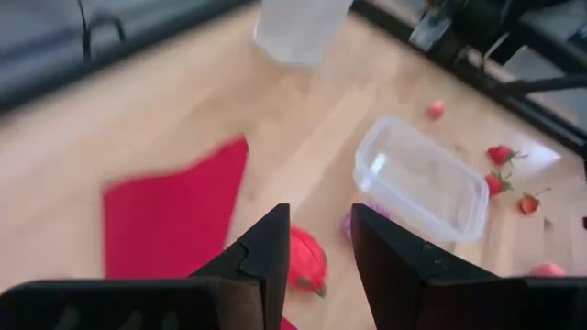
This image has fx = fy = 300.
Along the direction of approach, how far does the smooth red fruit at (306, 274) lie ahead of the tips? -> 126 mm from the fingertips.
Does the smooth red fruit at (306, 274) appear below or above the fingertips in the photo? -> The smooth red fruit at (306, 274) appears below the fingertips in the photo.
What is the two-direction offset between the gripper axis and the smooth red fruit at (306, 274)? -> It's 1 mm to the left and 129 mm down.
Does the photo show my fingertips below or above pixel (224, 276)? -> The fingertips appear above pixel (224, 276) in the photo.
